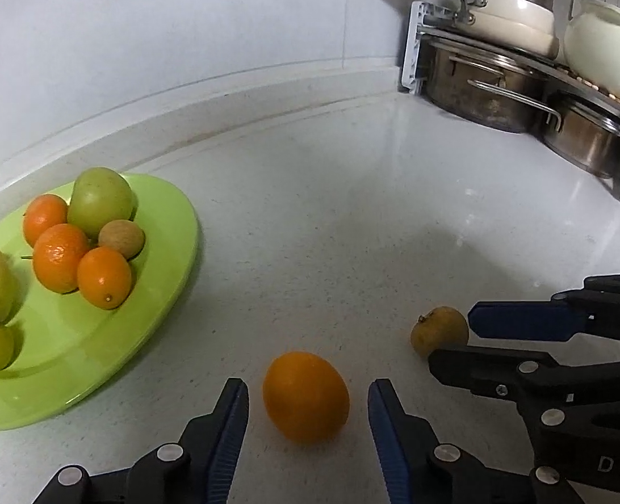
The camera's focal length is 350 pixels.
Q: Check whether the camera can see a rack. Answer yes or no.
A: Yes.
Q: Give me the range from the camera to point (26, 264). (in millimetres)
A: 197 millimetres.
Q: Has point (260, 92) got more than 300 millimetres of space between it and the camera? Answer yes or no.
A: Yes.
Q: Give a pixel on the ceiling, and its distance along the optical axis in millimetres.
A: The camera can't see the ceiling from here.
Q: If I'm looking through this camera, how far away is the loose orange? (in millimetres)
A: 116 millimetres.
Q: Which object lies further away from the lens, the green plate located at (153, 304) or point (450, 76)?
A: Point (450, 76).
